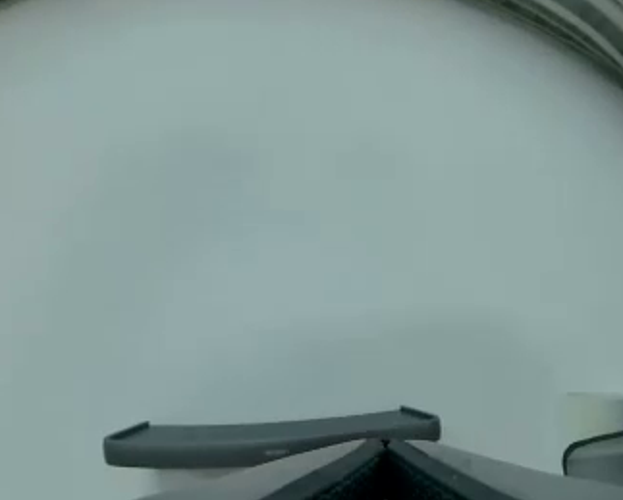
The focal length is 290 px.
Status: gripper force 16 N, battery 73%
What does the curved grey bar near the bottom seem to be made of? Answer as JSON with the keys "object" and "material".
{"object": "curved grey bar", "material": "plastic"}
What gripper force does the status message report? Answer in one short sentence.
The reported gripper force is 16 N.
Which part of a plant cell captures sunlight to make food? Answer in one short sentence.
The chloroplast captures sunlight to make food.
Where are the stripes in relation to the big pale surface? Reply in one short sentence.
The stripes are next to the pale surface, just beyond its curved edge at the top right.
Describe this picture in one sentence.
A wide, mostly blank pale surface fills the view, with a curved grey bar and some dark parts along the bottom and a bit of striping in the top right corner.
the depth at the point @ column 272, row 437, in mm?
It's about 202 mm away.
